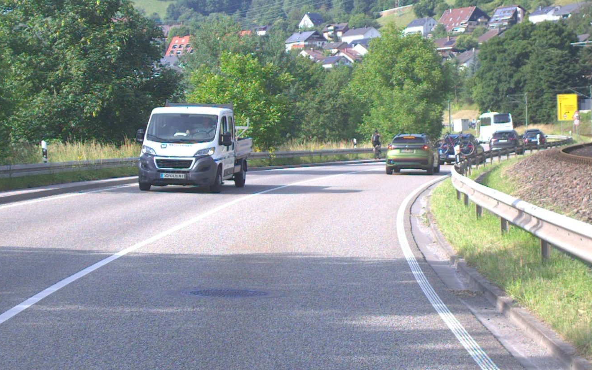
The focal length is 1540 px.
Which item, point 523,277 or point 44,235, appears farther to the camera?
point 44,235

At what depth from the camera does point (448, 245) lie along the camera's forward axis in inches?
875

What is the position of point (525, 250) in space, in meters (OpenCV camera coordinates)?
(2.68, 0.76, 18.02)

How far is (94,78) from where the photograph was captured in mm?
53626

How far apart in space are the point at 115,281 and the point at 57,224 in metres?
9.06

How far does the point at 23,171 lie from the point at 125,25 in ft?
62.8

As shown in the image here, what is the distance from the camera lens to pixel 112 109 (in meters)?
52.9

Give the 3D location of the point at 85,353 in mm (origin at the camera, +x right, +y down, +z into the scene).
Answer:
(-1460, 1159, 10651)

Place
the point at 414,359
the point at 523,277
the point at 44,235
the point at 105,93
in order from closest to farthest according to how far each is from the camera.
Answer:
the point at 414,359 → the point at 523,277 → the point at 44,235 → the point at 105,93

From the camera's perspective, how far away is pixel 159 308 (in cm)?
1350

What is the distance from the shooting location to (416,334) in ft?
39.7

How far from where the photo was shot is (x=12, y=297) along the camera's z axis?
14.1 m

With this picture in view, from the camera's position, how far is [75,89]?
188 feet

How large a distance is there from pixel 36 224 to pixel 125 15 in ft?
103

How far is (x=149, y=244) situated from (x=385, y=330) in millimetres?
9006

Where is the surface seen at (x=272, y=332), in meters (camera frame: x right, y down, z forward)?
(-0.18, 1.15, 12.11)

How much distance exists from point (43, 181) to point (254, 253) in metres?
20.3

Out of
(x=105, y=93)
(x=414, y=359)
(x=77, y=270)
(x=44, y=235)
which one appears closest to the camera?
(x=414, y=359)

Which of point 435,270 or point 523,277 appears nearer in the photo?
point 523,277

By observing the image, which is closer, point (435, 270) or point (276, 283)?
point (276, 283)

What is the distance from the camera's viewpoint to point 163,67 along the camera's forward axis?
2308 inches

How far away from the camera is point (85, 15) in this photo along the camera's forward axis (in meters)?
54.6

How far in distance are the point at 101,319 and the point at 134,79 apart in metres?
41.9
